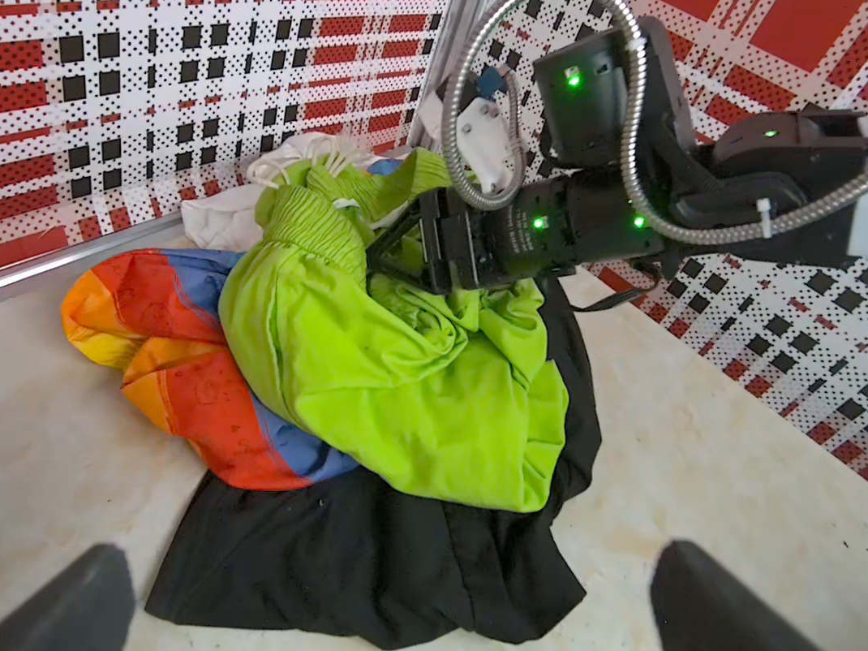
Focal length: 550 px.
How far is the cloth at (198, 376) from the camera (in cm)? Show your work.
Actual size ≈ 19.7 cm
Edges: (129, 252), (261, 489)
Apparent size = √((261 − 129)² + (489 − 252)²) = 271 px
Depth = focal length × actual size ÷ apparent size = 550 × 19.7 ÷ 271 = 40.0 cm
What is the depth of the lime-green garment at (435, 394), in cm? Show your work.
Actual size ≈ 28.4 cm
Edges: (281, 185), (521, 510)
Apparent size = √((521 − 281)² + (510 − 185)²) = 404 px
Depth = focal length × actual size ÷ apparent size = 550 × 28.4 ÷ 404 = 38.7 cm
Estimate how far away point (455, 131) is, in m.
0.372
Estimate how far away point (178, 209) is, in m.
0.625
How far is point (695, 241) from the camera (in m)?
0.279
